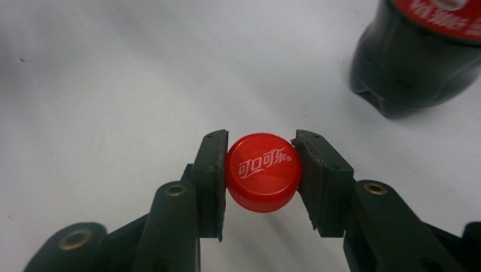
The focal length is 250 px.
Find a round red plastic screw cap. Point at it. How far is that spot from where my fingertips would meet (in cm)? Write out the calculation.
Where the fingertips would meet: at (259, 150), depth ≈ 11.2 cm
Round red plastic screw cap: at (262, 172), depth ≈ 8.7 cm
Forward = object depth - fingertip depth = 8.7 - 11.2 = -2.5 cm
Right of the fingertips ≈ -0.1 cm
Down from the fingertips ≈ 0.7 cm
Total distance = √(forward² + right² + down²) = √((-2.5)² + (-0.1)² + 0.7²) = 2.6 cm
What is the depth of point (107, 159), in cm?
15.4
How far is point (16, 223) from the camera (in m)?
0.142
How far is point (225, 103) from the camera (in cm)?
16.3
